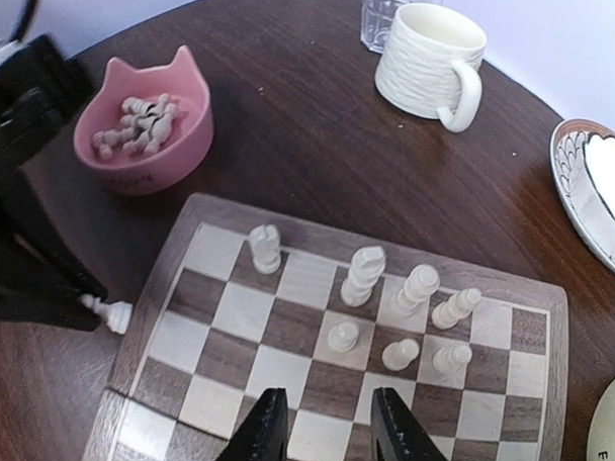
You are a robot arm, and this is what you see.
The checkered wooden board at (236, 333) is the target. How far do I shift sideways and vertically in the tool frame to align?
left by 5.2 centimeters; down by 4.6 centimeters
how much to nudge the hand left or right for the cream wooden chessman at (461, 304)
right by 7.0 centimeters
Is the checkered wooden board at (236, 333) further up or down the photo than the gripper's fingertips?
up
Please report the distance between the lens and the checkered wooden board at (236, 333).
approx. 18.5 centimeters
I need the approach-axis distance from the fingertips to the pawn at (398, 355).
approx. 6.3 centimeters
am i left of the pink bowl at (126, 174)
no
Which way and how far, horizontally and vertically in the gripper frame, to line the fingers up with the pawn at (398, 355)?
right by 3.7 centimeters; down by 4.4 centimeters
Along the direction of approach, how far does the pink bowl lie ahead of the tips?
approx. 15.8 centimeters
